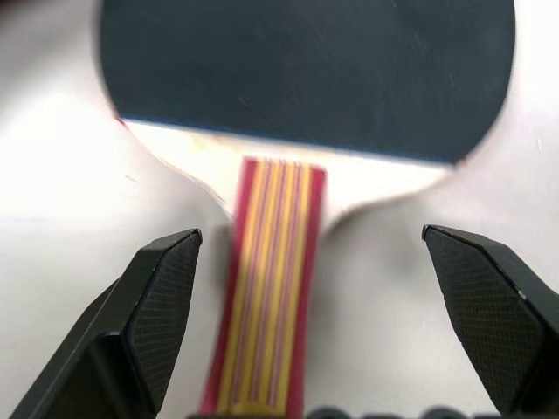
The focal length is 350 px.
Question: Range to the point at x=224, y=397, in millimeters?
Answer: Somewhere near 83 mm.

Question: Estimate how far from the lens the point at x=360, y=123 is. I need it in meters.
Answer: Around 0.111 m.

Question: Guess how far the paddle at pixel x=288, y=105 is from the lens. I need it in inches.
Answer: Looks like 4.4 in.

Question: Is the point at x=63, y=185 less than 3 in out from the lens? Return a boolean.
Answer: False

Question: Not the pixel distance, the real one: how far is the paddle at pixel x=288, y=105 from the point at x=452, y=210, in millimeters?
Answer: Roughly 68 mm in a straight line.

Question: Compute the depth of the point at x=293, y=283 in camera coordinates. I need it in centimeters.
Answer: Depth: 9.4 cm.

